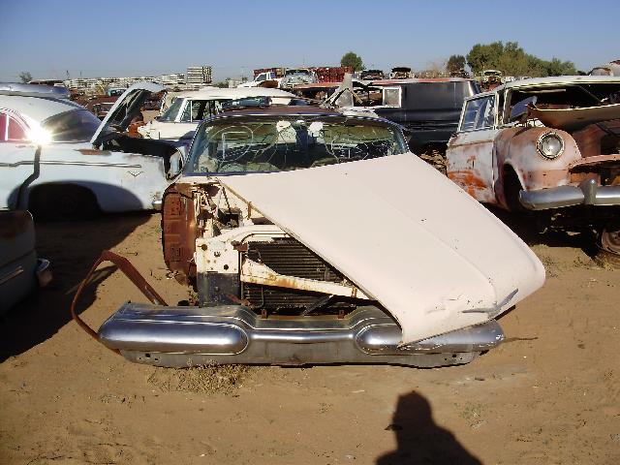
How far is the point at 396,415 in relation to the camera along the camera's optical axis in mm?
3238

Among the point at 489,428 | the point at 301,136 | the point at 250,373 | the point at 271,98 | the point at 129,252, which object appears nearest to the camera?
the point at 489,428

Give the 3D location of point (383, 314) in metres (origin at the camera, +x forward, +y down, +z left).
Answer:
(3.29, 0.48, -0.43)

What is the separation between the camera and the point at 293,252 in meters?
3.51

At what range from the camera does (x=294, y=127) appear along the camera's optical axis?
4.44m

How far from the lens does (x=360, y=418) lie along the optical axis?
10.5ft

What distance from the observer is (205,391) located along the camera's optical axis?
137 inches

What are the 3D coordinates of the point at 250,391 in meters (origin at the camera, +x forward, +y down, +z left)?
(3.51, 0.99, 0.37)

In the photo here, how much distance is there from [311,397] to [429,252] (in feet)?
3.74

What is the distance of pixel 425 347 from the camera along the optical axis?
124 inches

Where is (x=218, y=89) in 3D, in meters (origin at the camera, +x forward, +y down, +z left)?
(10.64, -2.70, 1.73)

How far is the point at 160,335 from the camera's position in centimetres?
321

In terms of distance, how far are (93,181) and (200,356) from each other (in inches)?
189

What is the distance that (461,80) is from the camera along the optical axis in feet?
37.1

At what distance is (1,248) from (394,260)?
2.96 meters

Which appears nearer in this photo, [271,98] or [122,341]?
[122,341]

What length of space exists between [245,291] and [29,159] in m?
4.85

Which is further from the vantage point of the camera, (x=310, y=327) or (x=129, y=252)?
(x=129, y=252)

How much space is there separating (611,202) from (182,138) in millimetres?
7140

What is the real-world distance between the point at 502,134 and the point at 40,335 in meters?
5.10

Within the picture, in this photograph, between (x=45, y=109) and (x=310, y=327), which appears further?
(x=45, y=109)

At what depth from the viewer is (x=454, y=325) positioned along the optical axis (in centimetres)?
302

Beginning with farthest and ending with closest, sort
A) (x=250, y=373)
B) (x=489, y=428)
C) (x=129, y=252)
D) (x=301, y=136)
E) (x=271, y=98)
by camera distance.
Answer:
(x=271, y=98) > (x=129, y=252) > (x=301, y=136) > (x=250, y=373) > (x=489, y=428)
